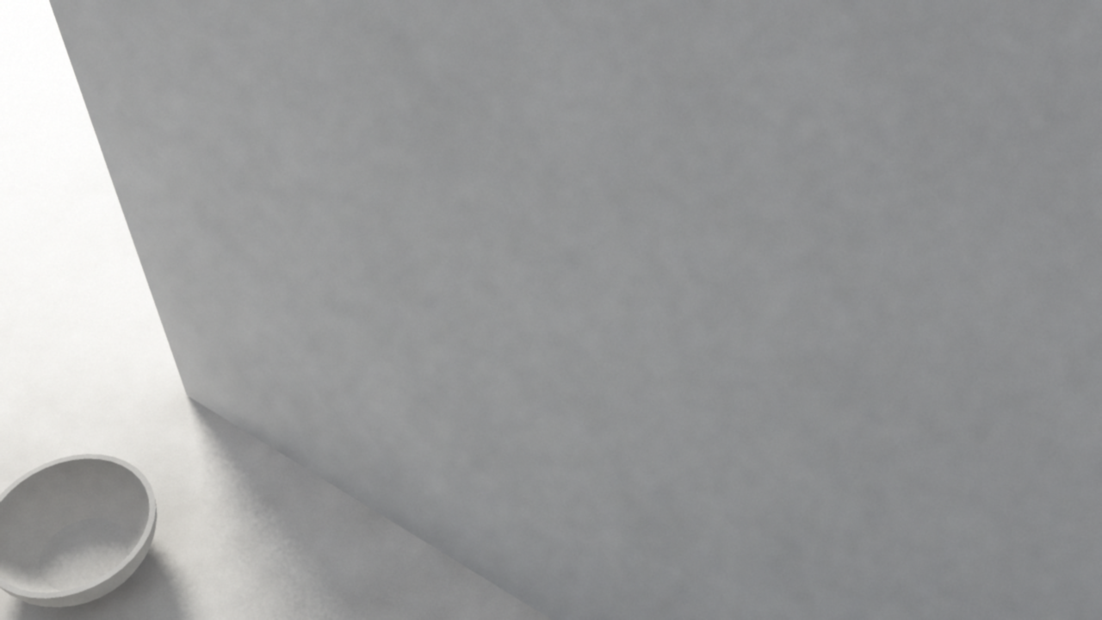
**Compute the depth of the spot at (188,278) in camera coordinates. (in millimeters)**
643 mm

**Which is nearer to the camera, would you say: the spot at (940,207) or the bowl at (74,530)?**
The spot at (940,207)

**How much distance lies between the bowl at (74,530) and the spot at (188,278), point to point, in millimeters?**
149 mm

